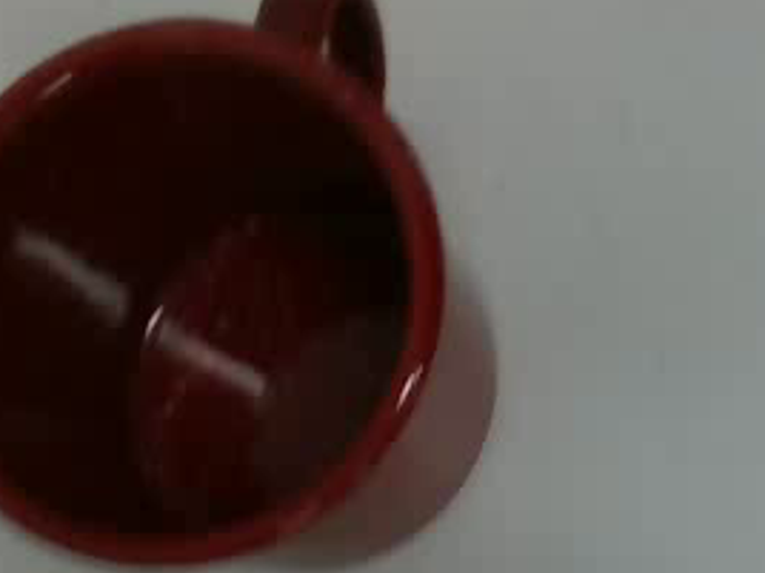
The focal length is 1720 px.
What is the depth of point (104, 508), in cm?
33.7
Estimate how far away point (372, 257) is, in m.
0.382
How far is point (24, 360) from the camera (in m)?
0.339
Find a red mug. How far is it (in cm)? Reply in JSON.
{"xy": [172, 295], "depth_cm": 38.7}
